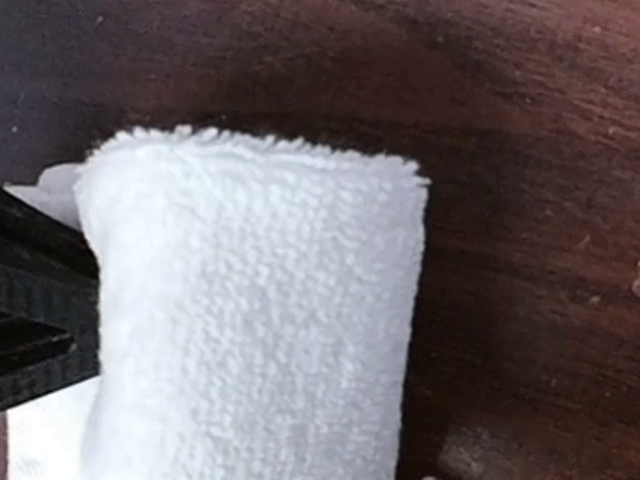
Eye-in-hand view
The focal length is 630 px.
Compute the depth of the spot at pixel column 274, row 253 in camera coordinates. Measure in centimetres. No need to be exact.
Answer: 9
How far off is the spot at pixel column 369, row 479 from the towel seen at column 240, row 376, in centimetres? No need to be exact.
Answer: 3
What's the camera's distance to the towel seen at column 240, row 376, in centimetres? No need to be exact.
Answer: 9
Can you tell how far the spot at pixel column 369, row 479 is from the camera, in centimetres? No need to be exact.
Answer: 10
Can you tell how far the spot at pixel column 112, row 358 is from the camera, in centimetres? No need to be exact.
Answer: 9
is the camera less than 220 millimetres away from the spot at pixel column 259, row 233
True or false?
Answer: True
